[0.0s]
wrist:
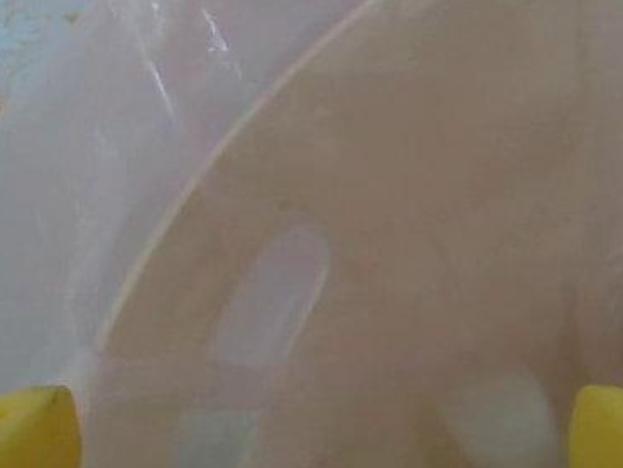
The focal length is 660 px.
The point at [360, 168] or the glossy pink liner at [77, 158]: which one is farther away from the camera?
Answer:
The glossy pink liner at [77, 158]
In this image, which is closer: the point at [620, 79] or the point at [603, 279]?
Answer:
The point at [620, 79]
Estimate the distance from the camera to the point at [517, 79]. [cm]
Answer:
About 16.8 centimeters
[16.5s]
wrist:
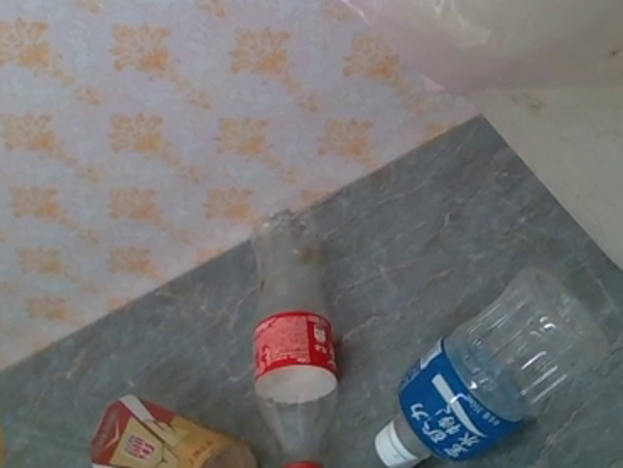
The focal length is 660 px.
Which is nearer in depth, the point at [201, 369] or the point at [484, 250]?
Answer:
The point at [484, 250]
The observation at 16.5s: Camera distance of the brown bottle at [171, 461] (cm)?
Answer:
About 50.6 centimeters
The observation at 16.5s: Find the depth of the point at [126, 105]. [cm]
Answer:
About 56.1 centimeters
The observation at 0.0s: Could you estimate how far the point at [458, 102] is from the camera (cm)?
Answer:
About 16.9 centimeters
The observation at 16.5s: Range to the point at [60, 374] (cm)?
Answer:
About 77.4 centimeters
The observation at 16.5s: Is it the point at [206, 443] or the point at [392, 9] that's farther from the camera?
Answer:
The point at [206, 443]
